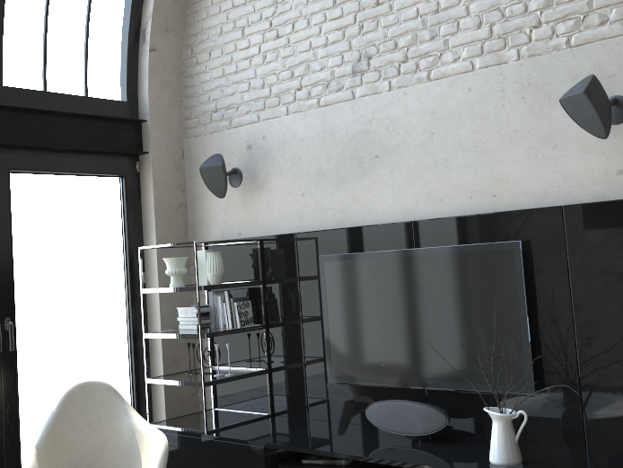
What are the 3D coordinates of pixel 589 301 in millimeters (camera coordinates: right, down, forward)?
(1329, 320, 3883)

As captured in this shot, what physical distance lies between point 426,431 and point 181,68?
10.7 feet

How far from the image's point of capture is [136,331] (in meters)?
5.63

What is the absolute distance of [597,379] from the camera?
3.87 metres

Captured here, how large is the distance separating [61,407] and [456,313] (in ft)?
7.40

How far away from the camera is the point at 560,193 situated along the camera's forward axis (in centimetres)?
405

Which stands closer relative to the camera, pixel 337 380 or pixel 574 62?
pixel 574 62

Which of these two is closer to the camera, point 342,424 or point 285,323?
point 342,424

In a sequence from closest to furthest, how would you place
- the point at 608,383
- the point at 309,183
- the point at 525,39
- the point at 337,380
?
the point at 608,383 < the point at 525,39 < the point at 337,380 < the point at 309,183

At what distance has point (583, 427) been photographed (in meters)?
3.92

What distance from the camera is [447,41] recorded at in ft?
14.6

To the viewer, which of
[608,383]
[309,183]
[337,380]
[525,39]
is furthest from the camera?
[309,183]

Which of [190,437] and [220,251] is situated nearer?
[190,437]

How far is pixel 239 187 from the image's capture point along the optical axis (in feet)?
18.2

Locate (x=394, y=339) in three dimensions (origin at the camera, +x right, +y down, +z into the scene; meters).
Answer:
(0.47, 0.59, 4.54)

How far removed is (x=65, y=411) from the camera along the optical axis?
14.7 ft

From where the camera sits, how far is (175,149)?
5857 mm

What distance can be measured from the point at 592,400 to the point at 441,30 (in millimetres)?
2114

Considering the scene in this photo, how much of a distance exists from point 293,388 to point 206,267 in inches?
37.7

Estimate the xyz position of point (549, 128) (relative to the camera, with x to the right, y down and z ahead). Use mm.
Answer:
(1213, -537, 4079)

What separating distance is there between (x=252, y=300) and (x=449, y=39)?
2.13m

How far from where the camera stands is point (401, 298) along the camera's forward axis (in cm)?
450

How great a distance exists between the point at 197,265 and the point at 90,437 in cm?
116
